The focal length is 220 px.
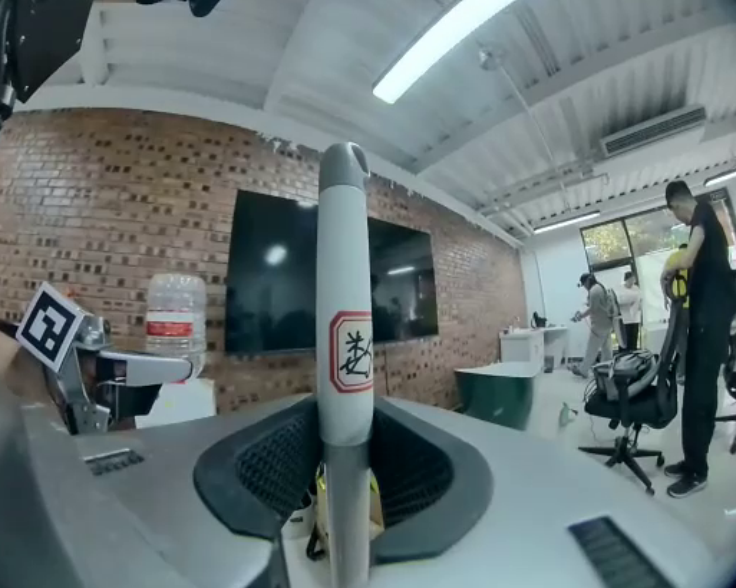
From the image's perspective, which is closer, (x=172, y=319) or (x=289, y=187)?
(x=172, y=319)

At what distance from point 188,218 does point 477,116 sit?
2.633 m

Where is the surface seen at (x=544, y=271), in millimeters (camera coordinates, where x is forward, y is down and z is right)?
(4049, -412, 3841)

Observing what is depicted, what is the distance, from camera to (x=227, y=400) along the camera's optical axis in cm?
103.1

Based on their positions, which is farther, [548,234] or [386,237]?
[548,234]

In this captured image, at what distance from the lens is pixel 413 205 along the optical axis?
7.289 ft

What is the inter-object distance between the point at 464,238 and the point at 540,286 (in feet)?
9.291

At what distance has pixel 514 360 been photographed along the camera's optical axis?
119.97 inches

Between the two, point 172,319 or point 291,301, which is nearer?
point 172,319

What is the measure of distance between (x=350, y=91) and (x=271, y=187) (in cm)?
113.7

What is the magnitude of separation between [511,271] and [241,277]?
15.208ft

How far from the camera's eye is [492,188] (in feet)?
9.702

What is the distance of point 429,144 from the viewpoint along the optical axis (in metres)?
2.095

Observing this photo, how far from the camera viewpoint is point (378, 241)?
124.9cm

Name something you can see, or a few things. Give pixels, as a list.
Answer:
- broom handle (345, 346)

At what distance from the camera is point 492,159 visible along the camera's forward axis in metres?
2.311

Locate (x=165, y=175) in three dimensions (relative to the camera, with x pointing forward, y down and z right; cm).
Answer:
(87.0, -70.0, -121.4)

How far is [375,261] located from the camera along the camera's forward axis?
121.9 cm
